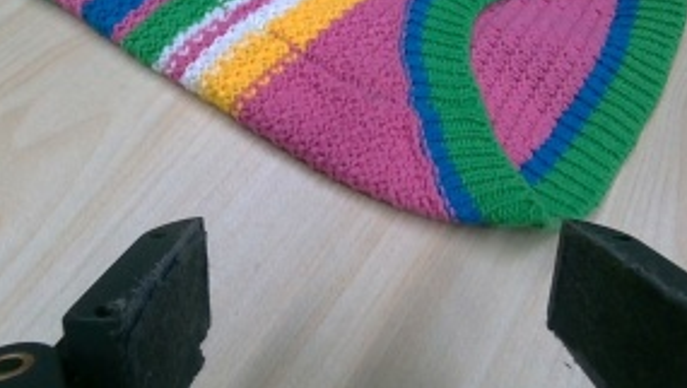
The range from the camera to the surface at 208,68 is 16.2 cm.
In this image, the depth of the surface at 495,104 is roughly 17.0 cm.
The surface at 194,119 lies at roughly 16.0 cm from the camera.
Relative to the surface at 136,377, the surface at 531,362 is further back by 6.7 cm.
